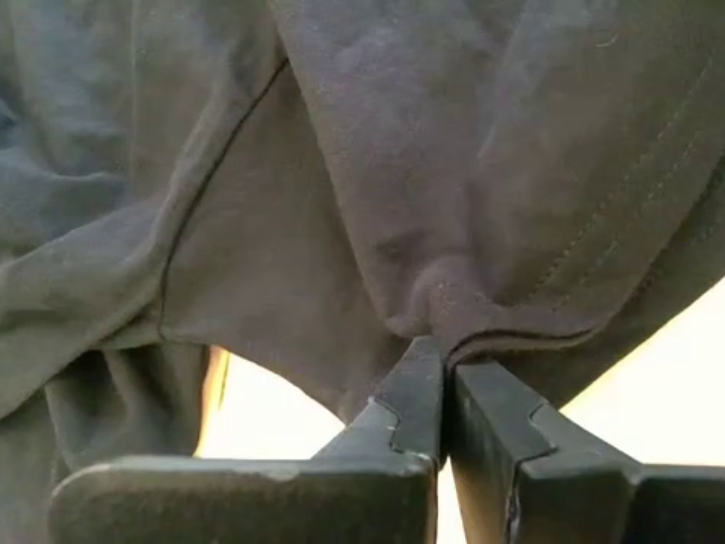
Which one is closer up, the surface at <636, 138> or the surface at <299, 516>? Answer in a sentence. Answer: The surface at <299, 516> is in front.
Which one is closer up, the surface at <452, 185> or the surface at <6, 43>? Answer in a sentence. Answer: The surface at <452, 185> is in front.
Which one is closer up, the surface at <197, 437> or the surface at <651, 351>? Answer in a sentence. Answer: The surface at <651, 351> is in front.
